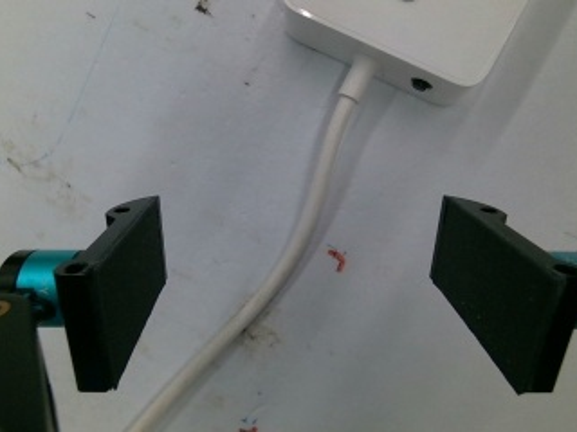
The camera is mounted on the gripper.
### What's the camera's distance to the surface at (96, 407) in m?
0.200 meters.

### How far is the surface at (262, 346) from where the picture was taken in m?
0.191 meters.

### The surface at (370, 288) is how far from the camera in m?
0.186 meters.

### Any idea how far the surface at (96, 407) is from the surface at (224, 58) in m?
0.191 meters.

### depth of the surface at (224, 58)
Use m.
0.186 meters.

